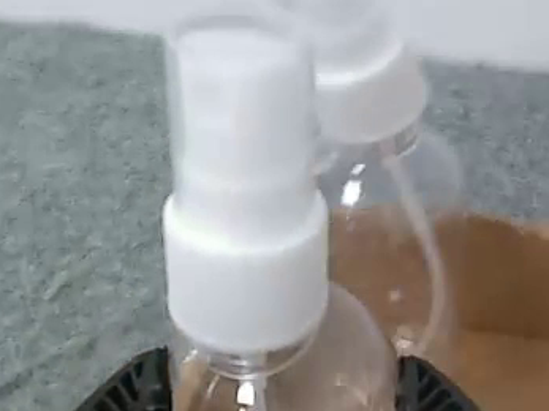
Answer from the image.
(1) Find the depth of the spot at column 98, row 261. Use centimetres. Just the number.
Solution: 27
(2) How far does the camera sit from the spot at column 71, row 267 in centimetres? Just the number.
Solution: 27
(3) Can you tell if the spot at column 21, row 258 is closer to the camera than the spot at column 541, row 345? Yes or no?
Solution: No.
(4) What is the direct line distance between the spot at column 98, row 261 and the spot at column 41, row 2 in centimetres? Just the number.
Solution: 19
